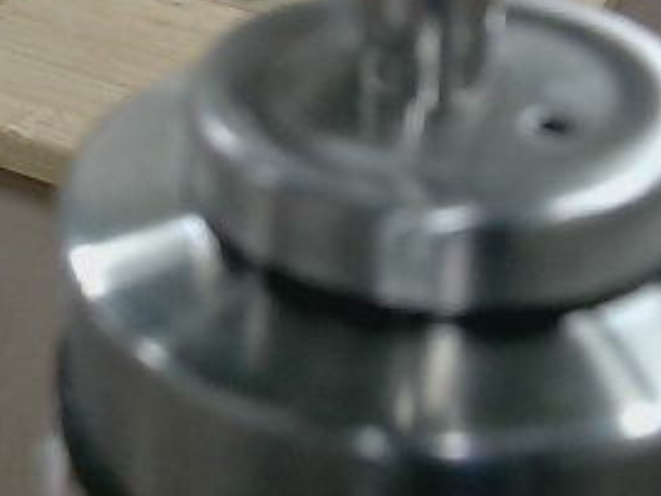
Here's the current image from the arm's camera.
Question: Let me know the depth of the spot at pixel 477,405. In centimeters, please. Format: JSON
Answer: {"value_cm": 15.8}

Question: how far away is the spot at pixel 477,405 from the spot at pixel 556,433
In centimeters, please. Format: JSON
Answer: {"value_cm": 1.1}

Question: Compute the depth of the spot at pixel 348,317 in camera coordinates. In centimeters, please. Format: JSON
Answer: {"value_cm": 16.5}

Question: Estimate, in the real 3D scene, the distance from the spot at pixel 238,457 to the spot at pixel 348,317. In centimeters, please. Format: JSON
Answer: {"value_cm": 2.5}

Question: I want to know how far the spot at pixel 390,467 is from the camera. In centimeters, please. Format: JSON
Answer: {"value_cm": 15.4}

